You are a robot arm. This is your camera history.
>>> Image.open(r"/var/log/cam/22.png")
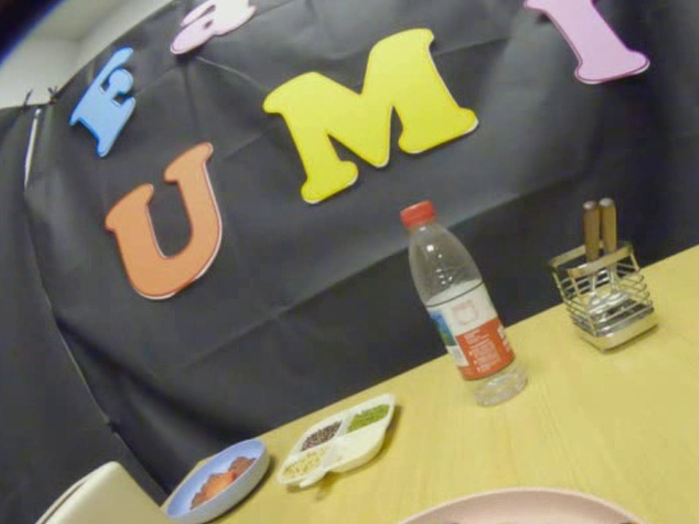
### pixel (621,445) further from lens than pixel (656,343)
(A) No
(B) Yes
(A)

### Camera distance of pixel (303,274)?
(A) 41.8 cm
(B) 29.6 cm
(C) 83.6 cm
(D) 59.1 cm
(C)

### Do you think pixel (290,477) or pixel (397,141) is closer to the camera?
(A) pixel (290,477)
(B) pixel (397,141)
(A)

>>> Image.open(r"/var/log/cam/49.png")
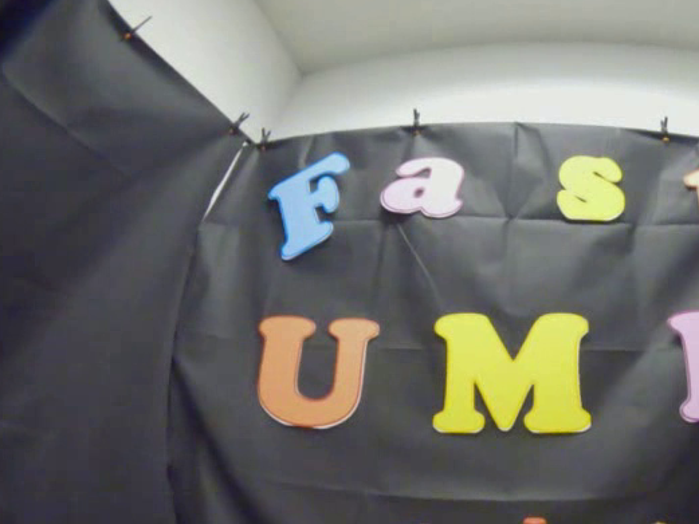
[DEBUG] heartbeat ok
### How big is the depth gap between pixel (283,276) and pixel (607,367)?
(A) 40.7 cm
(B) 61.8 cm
(A)

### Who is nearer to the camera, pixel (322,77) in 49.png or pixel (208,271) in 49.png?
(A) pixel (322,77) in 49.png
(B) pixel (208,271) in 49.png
(B)

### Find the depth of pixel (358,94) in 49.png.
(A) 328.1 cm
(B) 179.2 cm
(B)

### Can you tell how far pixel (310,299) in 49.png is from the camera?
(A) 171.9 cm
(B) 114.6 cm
(B)

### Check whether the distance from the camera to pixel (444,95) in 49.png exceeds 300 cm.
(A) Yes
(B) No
(B)

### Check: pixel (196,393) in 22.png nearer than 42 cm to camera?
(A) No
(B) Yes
(A)

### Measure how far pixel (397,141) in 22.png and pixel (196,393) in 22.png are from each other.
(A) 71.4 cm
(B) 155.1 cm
(A)

